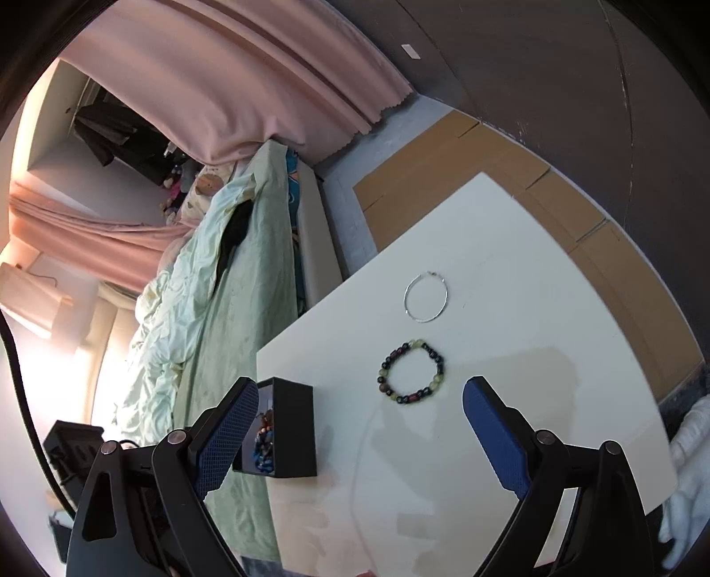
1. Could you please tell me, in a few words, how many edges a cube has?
It has twelve edges.
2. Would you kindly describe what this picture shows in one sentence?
A gripper with blue pads is over a white table holding a beaded bracelet, a thin silver hoop and an open black box, with a bed and pink curtains in the background.
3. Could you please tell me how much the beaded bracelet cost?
I'm afraid the bracelet's price can't be told from the photo.
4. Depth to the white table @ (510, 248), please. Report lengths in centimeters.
21.3
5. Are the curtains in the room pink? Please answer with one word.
Yes
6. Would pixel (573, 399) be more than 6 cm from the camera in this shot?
Yes
